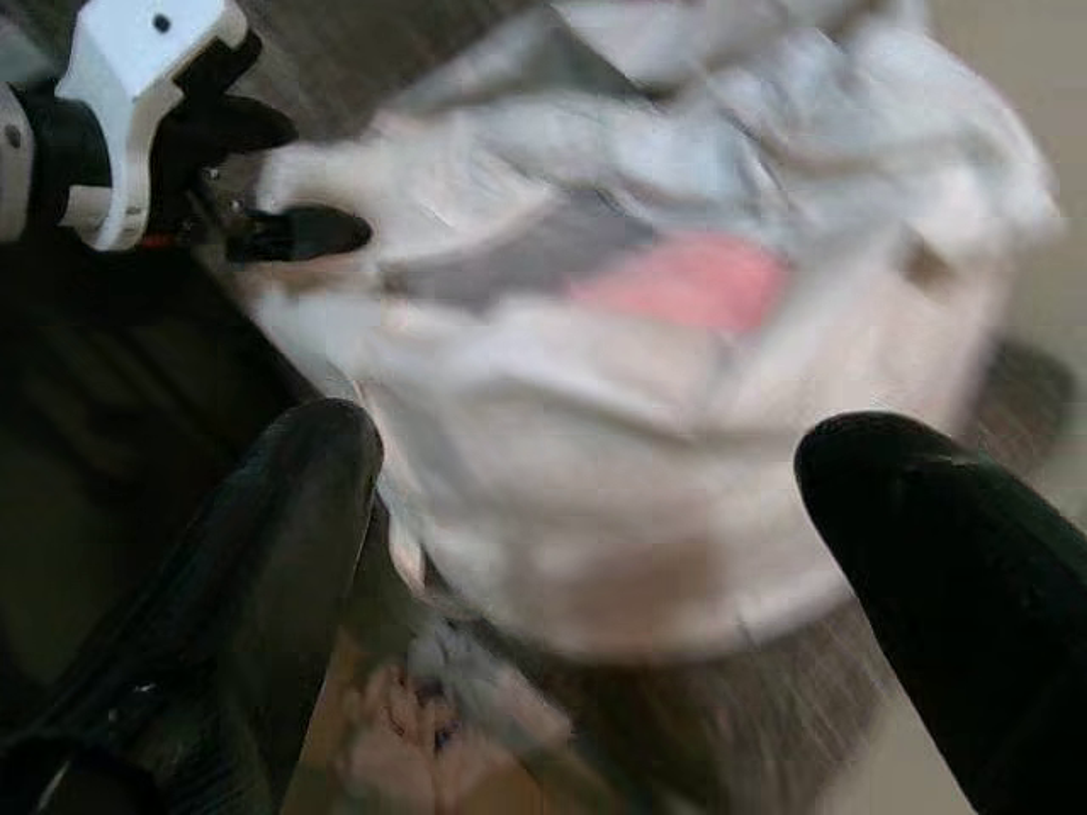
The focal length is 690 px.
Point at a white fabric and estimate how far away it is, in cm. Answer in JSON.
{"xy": [590, 466], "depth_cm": 25.8}
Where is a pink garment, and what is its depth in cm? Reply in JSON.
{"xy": [719, 281], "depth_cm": 33.5}
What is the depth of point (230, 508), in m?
0.070
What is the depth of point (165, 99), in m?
0.245
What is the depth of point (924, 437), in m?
0.082
